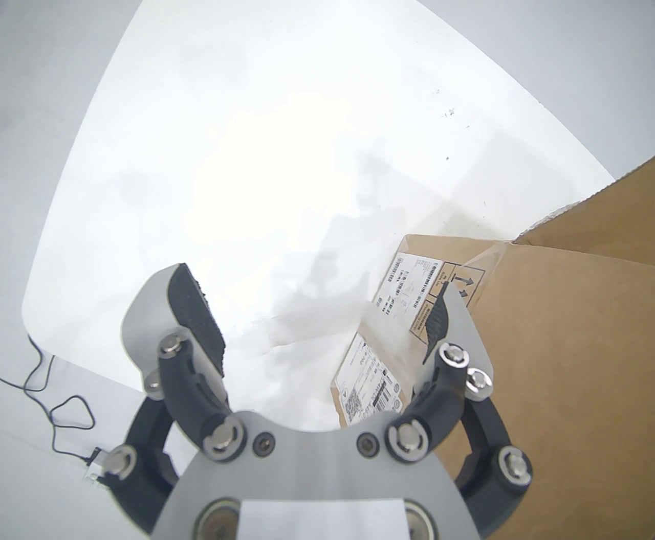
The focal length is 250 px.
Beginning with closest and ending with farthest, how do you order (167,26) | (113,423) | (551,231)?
(551,231)
(167,26)
(113,423)

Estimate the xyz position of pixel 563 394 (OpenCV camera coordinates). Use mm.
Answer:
(109, 55, 100)

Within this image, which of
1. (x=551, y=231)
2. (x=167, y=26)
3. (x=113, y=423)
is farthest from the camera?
(x=113, y=423)

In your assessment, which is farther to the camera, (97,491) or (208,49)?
(97,491)

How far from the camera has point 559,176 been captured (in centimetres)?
32.8

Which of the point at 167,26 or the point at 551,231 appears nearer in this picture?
the point at 551,231

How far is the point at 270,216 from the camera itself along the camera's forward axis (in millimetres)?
290

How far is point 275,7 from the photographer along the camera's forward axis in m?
0.25

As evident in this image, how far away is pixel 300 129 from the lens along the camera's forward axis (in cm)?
27.6

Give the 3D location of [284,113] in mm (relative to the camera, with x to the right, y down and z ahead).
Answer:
(-38, -179, 271)

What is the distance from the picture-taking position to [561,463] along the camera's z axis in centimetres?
9.0

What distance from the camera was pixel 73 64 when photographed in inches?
23.07

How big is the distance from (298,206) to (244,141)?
0.304 feet

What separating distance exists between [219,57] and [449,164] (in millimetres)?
297

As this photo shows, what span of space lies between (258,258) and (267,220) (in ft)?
0.15

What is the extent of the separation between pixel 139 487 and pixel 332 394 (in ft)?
0.98

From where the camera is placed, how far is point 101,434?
3.034 feet

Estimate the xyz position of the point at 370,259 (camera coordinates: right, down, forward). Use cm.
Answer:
(6.8, -1.6, 31.8)

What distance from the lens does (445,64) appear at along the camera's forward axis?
0.28 metres

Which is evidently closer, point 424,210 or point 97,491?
point 424,210

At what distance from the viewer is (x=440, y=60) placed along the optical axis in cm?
28.1

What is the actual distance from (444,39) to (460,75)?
4.7 centimetres

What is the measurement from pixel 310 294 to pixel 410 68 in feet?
0.98
